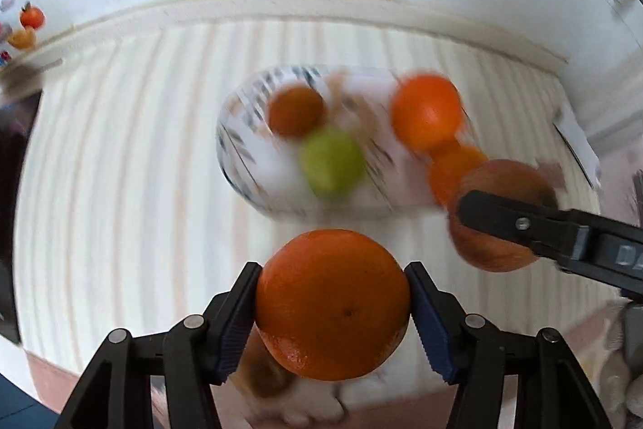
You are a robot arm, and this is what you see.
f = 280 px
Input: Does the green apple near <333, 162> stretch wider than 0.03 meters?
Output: Yep.
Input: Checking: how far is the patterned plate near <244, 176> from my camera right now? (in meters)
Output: 0.252 meters.
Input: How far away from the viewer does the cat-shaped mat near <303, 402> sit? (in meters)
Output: 0.226 meters.
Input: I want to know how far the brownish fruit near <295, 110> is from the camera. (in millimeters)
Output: 243 millimeters.
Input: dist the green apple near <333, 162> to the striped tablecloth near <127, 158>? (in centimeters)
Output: 23.9 centimeters.
